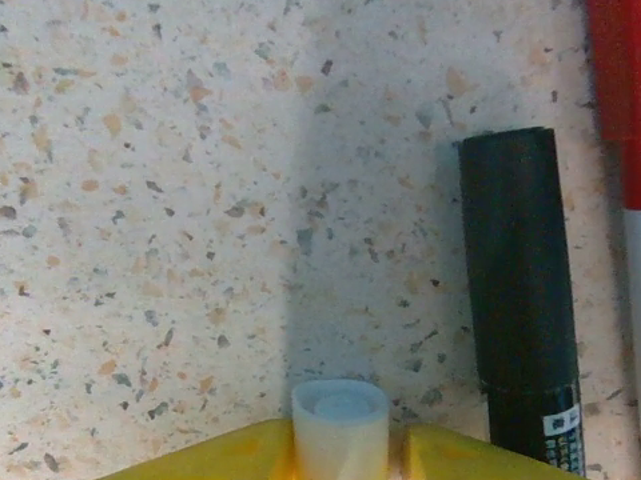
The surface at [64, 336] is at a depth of 8.9 centimetres.
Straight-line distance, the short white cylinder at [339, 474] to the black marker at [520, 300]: 3.9 centimetres.
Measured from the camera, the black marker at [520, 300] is 7.4 centimetres away.
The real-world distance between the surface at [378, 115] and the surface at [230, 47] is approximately 2.5 centimetres.
